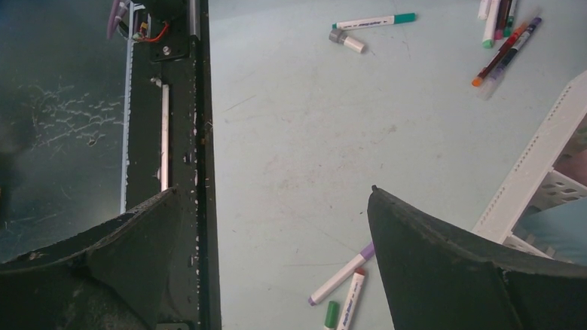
Seen from the wrist camera, if a straight sideways move brings the gripper against the purple marker at (337, 279), which side of the purple marker at (337, 279), right or left, gets touched?
Left.
One statement says the white rack at (535, 186) is right of the image centre; another says it is left. Which should be rejected, the first or the second?
The second.
